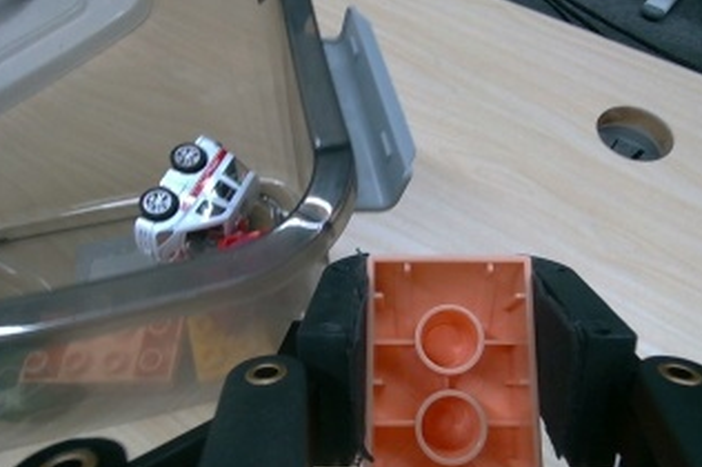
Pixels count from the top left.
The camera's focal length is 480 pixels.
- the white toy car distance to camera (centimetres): 22.7
